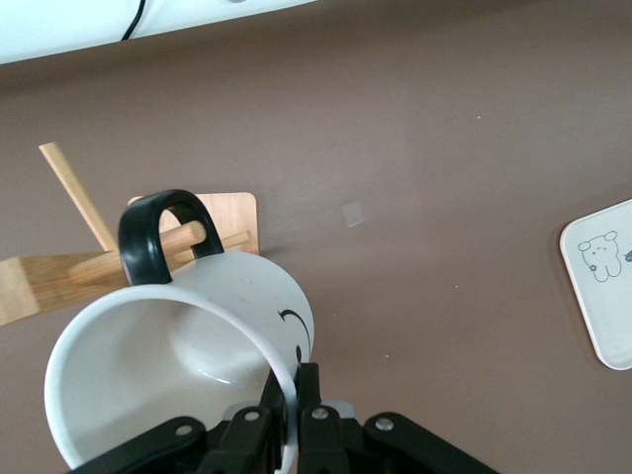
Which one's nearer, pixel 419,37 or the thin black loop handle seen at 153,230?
The thin black loop handle seen at 153,230 is closer to the camera.

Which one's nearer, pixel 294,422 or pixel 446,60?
Pixel 294,422 is closer to the camera.

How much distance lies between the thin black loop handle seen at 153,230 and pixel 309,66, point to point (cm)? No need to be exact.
They're about 43 cm apart.

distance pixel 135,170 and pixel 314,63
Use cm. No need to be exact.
Close to 27 cm.

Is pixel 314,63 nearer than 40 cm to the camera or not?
nope

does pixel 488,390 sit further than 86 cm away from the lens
nope

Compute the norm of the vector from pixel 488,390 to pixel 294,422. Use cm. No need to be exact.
About 47 cm, straight-line.

